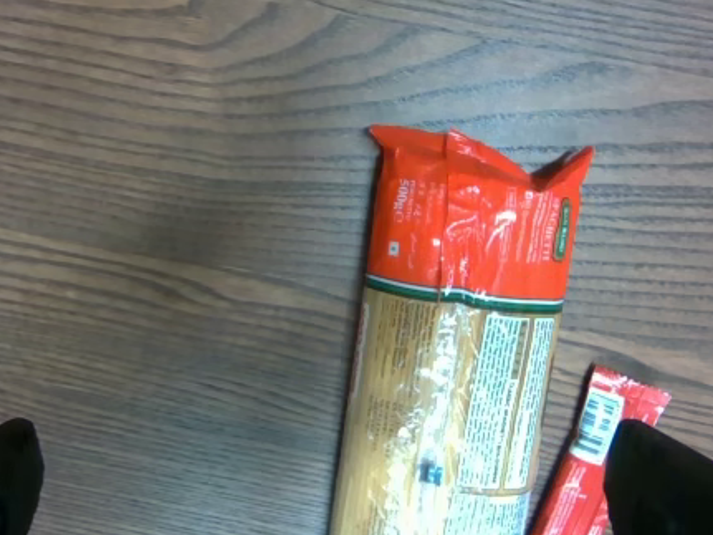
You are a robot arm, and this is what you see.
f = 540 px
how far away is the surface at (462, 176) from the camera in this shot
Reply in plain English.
Seen from the camera, the surface at (462, 176) lies at a depth of 21.1 cm.
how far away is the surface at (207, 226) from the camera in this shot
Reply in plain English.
Seen from the camera, the surface at (207, 226) lies at a depth of 24.0 cm.
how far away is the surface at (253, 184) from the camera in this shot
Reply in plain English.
Seen from the camera, the surface at (253, 184) lies at a depth of 23.9 cm.
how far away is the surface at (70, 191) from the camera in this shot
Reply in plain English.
Seen from the camera, the surface at (70, 191) lies at a depth of 23.5 cm.
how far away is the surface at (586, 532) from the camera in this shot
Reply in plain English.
Seen from the camera, the surface at (586, 532) lies at a depth of 25.8 cm.
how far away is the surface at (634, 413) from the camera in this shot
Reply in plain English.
Seen from the camera, the surface at (634, 413) lies at a depth of 25.3 cm.
